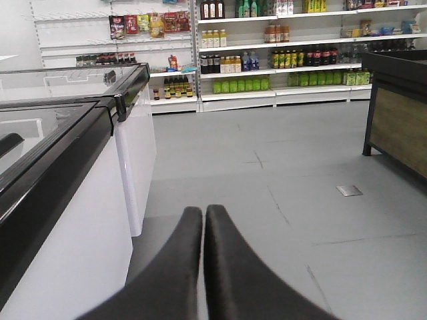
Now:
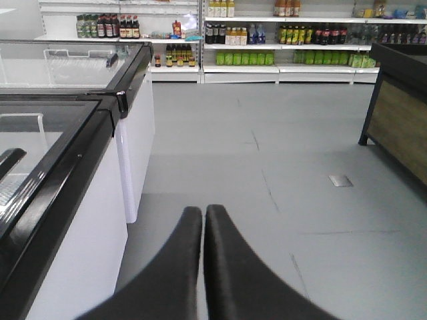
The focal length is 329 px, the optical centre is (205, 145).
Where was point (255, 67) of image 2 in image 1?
[252, 92]
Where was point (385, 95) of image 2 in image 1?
[382, 101]
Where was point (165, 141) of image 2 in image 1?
[168, 165]
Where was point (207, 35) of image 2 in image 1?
[202, 66]
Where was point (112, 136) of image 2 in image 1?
[111, 134]
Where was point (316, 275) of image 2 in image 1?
[335, 282]
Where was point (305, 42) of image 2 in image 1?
[297, 65]
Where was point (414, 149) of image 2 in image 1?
[419, 150]
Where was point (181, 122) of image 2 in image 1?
[183, 147]
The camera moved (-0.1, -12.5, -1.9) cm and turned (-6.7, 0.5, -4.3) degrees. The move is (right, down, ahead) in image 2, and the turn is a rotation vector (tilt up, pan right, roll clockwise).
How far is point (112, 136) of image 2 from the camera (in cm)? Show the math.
In image 1: (111, 134)
Lens distortion: small
With the camera's turn undone = (111, 134) rotated by (6.7, -0.5, 4.3) degrees = (109, 88)
Disparity in y = 88 - 136 = -48 px
Pixels from centre = 88 - 145 = -57 px
Depth = (focal length * move down - pixels from centre * move ahead) / disparity = (329 * (-12.5) - (-57) * (-1.9)) / (-48) = (-4112.5 - 108.3) / (-48) = -4220.8 / (-48) = 87.9 cm
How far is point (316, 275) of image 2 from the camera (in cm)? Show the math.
In image 1: (335, 282)
Lens distortion: small
With the camera's turn undone = (335, 282) rotated by (6.7, -0.5, 4.3) degrees = (318, 247)
Disparity in y = 247 - 275 = -28 px
Pixels from centre = 247 - 145 = 102 px
Depth = (focal length * move down - pixels from centre * move ahead) / disparity = (329 * (-12.5) - 102 * (-1.9)) / (-28) = (-4112.5 - (-193.8)) / (-28) = -3918.7 / (-28) = 140.0 cm
